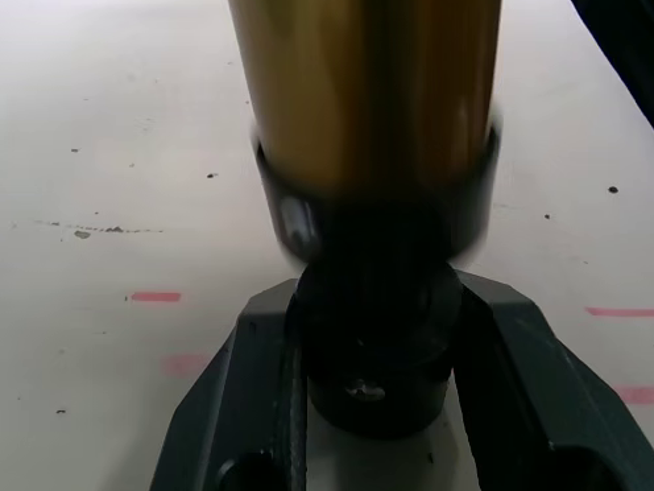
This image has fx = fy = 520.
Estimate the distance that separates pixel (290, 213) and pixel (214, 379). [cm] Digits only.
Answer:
2.5
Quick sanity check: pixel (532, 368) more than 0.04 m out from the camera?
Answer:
yep
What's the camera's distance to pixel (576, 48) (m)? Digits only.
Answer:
0.190
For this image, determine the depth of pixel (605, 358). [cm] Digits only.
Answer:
10.4
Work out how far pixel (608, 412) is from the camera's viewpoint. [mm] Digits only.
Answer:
62
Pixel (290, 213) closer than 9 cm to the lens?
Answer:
yep
